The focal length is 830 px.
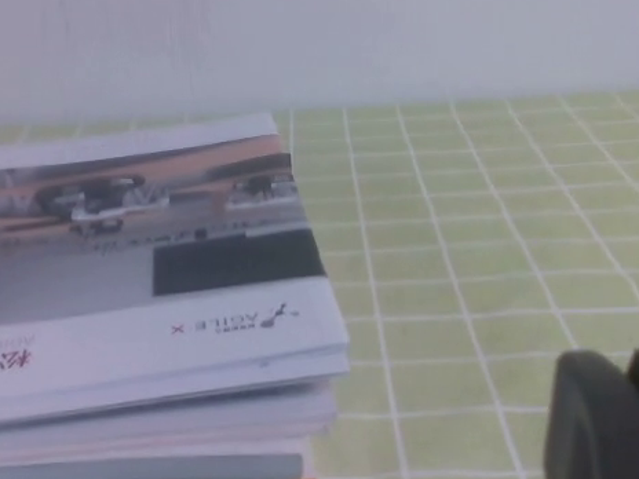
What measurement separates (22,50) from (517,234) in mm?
476

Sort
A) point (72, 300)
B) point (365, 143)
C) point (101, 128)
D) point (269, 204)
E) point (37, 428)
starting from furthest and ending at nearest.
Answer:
1. point (101, 128)
2. point (365, 143)
3. point (269, 204)
4. point (72, 300)
5. point (37, 428)

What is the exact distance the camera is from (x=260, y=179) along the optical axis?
47.2 cm

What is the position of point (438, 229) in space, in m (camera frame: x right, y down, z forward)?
(0.078, -0.007, 0.550)

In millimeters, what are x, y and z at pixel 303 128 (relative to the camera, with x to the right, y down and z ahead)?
(-14, -98, 739)

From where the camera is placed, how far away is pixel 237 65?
0.762 meters

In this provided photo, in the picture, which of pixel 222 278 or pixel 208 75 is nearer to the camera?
pixel 222 278

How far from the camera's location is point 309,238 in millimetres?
399

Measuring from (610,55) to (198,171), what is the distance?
1.481 ft

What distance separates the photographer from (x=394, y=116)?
29.54 inches

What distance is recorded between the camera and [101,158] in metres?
0.521

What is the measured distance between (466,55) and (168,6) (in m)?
0.268

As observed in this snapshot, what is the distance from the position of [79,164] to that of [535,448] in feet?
1.046

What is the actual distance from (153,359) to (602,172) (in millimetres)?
411

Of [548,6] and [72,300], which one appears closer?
[72,300]

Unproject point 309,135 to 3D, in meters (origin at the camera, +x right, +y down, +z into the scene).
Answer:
(-0.009, -0.090, 0.720)

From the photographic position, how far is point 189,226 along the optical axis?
0.422 metres

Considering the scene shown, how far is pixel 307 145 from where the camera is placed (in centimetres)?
70.0

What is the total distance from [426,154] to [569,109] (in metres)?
0.159

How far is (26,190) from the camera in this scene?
48.3 cm

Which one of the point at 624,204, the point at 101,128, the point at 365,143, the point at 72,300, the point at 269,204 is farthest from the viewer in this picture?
the point at 101,128

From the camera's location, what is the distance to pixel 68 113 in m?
0.778

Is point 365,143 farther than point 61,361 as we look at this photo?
Yes
